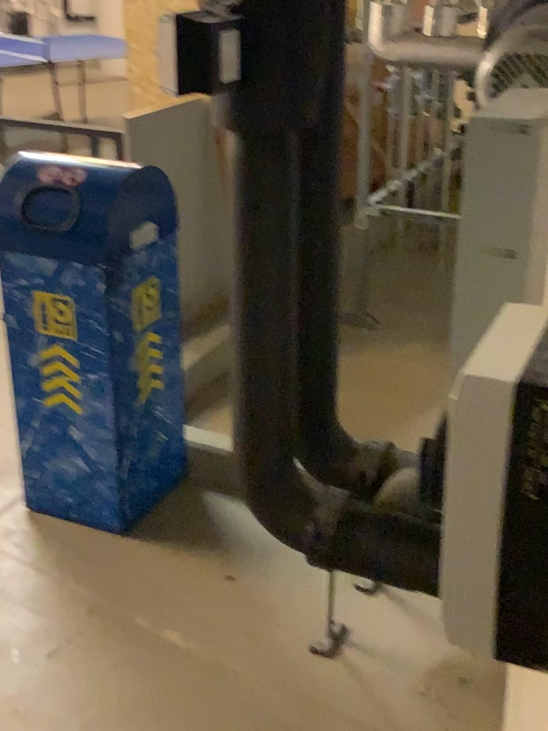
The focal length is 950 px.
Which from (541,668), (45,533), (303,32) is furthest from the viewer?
(45,533)

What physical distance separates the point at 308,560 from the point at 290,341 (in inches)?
20.7

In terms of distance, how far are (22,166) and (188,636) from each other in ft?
4.41

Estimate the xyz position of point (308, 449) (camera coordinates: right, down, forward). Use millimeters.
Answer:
(91, 216, 2504)

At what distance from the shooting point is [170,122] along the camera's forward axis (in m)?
4.14

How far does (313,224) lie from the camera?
7.57 feet

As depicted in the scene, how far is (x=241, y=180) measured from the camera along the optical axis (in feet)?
6.53

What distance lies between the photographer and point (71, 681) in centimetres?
234

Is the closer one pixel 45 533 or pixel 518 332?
pixel 518 332

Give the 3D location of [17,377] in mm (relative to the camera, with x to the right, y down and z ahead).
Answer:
(-749, 32, 2818)

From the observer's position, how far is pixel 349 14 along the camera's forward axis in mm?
3532

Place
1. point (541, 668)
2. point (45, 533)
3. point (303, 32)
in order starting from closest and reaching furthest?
1. point (541, 668)
2. point (303, 32)
3. point (45, 533)

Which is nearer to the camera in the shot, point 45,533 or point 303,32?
point 303,32

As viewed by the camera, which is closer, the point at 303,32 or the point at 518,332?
the point at 518,332

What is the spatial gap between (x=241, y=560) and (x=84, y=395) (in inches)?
25.5

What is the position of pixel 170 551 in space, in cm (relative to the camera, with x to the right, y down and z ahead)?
(-30, 53, 281)

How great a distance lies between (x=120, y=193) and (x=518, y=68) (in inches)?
58.3

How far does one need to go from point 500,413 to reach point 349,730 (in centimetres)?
169

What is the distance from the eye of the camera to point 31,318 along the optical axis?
2714mm

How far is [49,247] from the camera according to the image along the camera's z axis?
258cm

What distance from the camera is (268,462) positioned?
2321mm

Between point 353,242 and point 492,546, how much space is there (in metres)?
3.90

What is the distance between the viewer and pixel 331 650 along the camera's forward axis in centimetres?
242
